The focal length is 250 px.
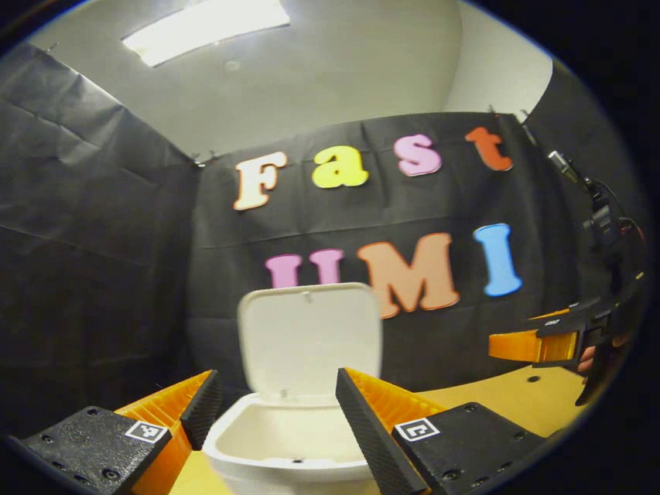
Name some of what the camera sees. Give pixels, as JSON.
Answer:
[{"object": "bin", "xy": [290, 452]}]

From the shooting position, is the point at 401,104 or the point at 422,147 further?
the point at 401,104

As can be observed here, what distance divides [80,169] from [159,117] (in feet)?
5.37

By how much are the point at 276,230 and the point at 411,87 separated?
1781mm

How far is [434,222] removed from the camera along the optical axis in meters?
0.86

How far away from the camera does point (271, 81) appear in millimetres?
1418

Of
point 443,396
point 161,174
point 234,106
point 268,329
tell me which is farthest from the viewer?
point 234,106

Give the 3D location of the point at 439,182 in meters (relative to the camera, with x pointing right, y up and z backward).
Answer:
(0.451, 0.293, -0.889)

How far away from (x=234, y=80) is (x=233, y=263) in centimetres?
160.4

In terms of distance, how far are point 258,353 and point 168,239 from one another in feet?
2.74

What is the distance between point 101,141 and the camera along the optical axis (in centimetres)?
45.4

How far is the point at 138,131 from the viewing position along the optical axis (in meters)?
0.65

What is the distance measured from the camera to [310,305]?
0.31m

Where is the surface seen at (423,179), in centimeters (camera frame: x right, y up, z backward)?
(38.8, 30.4, -90.7)

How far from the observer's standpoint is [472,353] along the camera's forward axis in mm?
699

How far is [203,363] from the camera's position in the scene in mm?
885

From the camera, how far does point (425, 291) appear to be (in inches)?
31.85

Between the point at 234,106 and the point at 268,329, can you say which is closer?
the point at 268,329
